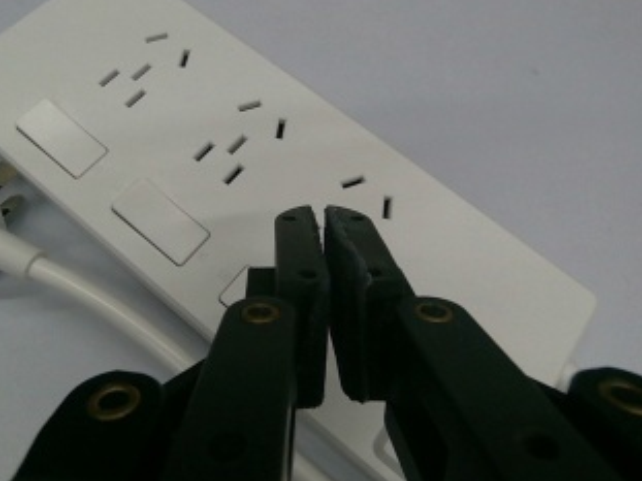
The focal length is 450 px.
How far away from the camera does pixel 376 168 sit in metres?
0.149

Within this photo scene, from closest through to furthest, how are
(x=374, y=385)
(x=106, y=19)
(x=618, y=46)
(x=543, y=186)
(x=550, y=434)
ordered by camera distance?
1. (x=550, y=434)
2. (x=374, y=385)
3. (x=106, y=19)
4. (x=543, y=186)
5. (x=618, y=46)

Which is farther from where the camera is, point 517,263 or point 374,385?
point 517,263

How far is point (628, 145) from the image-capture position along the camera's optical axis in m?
0.195

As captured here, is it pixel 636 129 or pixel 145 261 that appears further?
pixel 636 129

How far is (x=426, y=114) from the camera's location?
189 millimetres

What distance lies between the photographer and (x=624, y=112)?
202 millimetres

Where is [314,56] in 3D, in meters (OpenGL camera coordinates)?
(-0.003, 0.079, -0.192)

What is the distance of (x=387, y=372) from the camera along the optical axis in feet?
0.265

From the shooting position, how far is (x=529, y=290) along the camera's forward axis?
0.141 meters

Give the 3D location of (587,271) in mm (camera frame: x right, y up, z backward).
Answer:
(99, -12, -173)

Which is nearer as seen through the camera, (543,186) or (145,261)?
(145,261)

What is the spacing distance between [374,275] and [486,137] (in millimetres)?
131

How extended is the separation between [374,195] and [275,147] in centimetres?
3.6

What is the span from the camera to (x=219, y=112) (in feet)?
0.488

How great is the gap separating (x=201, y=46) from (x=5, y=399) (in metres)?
0.134

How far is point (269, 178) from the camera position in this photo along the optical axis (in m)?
0.143

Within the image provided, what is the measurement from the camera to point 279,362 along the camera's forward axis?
0.203 feet

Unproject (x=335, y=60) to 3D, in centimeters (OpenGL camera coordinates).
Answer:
(0.6, 7.7, -19.3)

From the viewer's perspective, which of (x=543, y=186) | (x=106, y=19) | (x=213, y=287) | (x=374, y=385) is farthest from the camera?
(x=543, y=186)

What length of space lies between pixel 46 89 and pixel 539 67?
20.0cm

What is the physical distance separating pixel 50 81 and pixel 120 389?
130 mm

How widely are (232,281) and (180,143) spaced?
0.163ft
